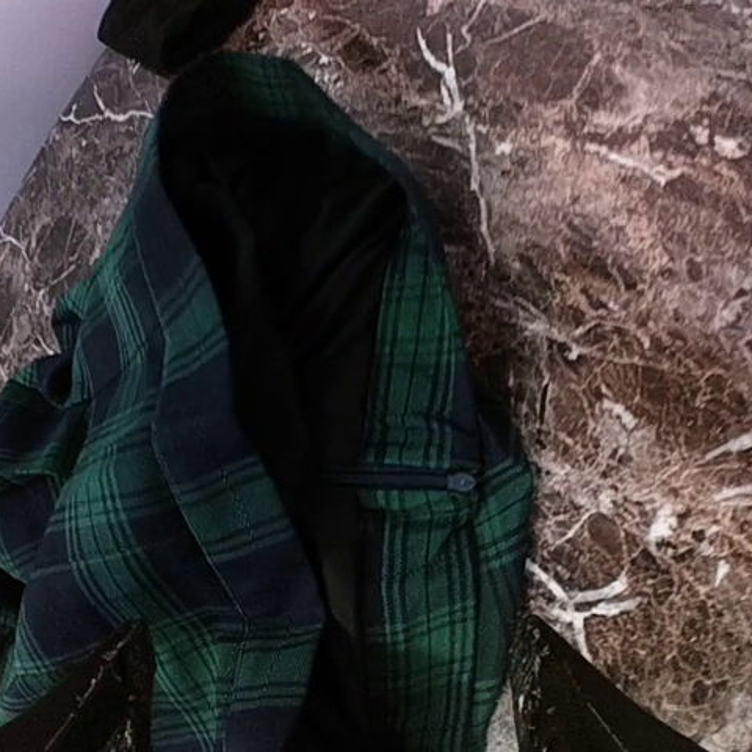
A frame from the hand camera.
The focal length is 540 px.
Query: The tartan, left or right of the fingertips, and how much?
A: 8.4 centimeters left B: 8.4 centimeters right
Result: A
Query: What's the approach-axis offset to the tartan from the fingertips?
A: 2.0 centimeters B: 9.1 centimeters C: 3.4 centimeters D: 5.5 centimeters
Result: B
